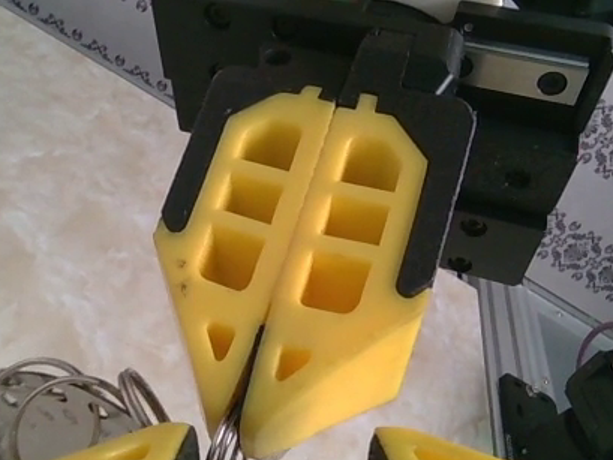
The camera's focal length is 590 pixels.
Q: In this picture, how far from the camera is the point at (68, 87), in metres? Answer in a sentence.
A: I'd say 0.583 meters.
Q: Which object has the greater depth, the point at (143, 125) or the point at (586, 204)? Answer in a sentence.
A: The point at (586, 204), it's more distant.
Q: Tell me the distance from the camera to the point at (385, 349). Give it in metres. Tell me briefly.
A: Maybe 0.099 meters.
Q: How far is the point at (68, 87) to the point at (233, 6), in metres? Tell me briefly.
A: Just about 0.514 meters.
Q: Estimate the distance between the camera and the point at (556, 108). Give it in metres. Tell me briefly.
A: Maybe 0.136 meters.
